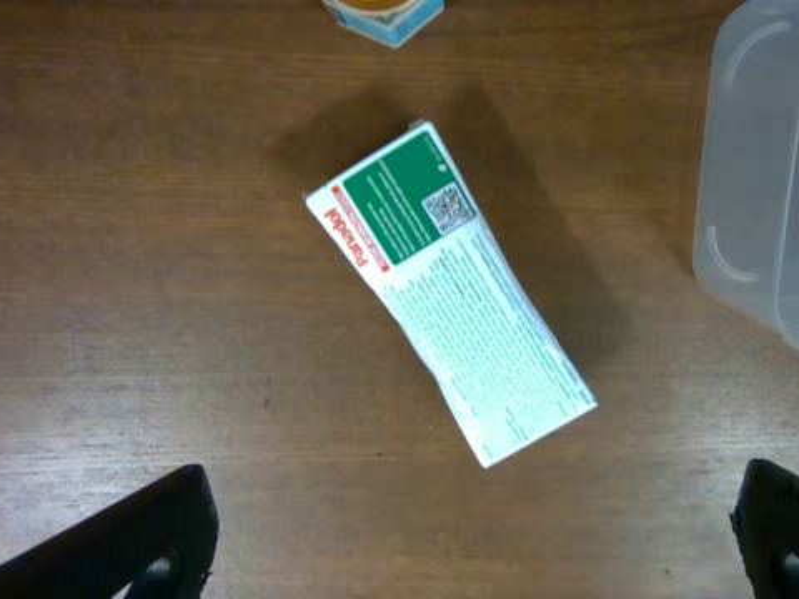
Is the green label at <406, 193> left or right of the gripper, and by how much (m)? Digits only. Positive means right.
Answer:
-0.025
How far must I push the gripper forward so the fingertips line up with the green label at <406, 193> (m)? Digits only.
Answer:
0.111
